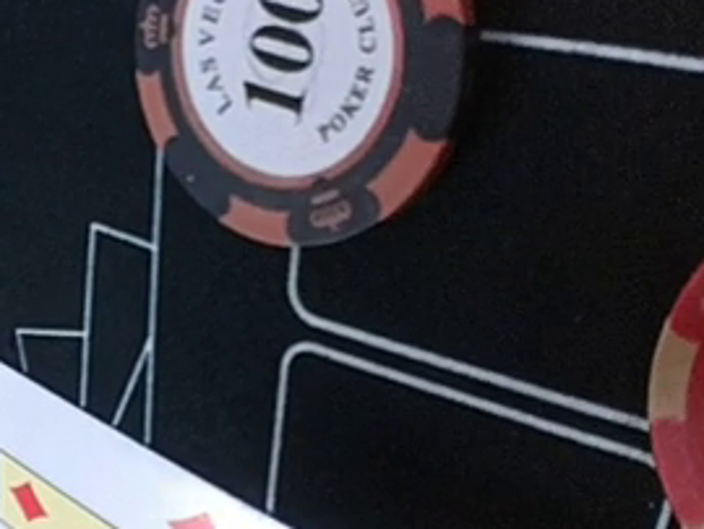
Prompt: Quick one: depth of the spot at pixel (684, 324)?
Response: ~7.1 cm

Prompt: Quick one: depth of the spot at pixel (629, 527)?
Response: ~8.2 cm

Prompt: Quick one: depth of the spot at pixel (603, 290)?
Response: ~8.0 cm

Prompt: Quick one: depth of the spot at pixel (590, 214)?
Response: ~7.9 cm

